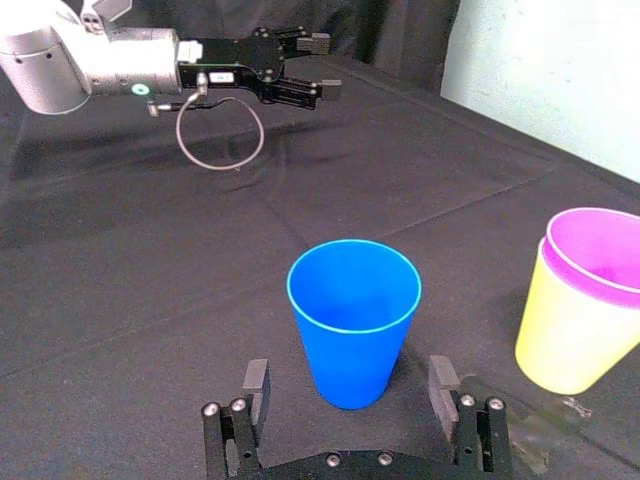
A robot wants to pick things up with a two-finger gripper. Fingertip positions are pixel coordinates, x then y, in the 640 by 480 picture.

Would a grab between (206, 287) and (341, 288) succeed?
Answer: No

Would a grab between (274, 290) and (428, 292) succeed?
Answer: Yes

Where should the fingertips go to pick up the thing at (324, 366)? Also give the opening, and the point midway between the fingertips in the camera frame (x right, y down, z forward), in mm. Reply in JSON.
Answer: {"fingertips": [[271, 318], [434, 325]], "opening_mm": 85, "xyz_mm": [15, 40, 206]}

